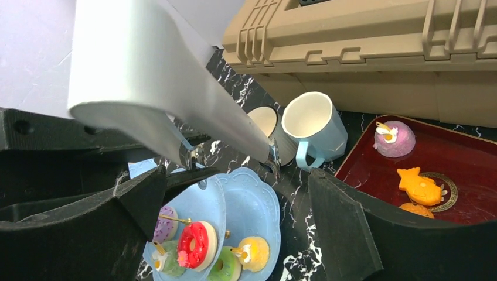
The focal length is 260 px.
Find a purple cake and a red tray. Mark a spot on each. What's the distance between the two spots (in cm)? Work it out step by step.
Purple cake: pixel (394, 144), depth ≈ 36.9 cm
Red tray: pixel (454, 156), depth ≈ 34.1 cm
Offset across the image ≈ 6.9 cm
Depth offset = 36.9 − 34.1 = 2.8 cm
Total distance = √(offset across the image² + depth offset²) = √(6.9² + 2.8²) = 7.4 cm
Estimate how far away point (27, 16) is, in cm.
59.5
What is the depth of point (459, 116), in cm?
33.4
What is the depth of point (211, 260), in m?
0.354
